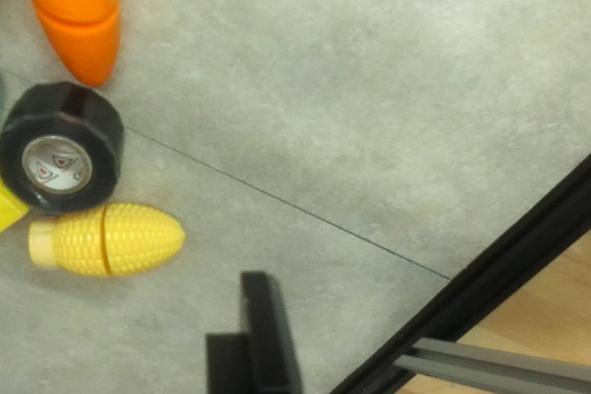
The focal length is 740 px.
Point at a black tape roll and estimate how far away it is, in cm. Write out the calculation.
Position in the image: (62, 134)
Opposite edges: (41, 208), (82, 86)
Span in pixels = √((82 - 41)² + (208 - 86)²) = 129 px
Physical span ≈ 6.1 cm
Distance = focal length × physical span / span in pixels = 740 × 6.1 / 129 = 35.0 cm
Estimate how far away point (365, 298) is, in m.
0.43
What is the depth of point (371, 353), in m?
0.47
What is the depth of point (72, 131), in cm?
32.3
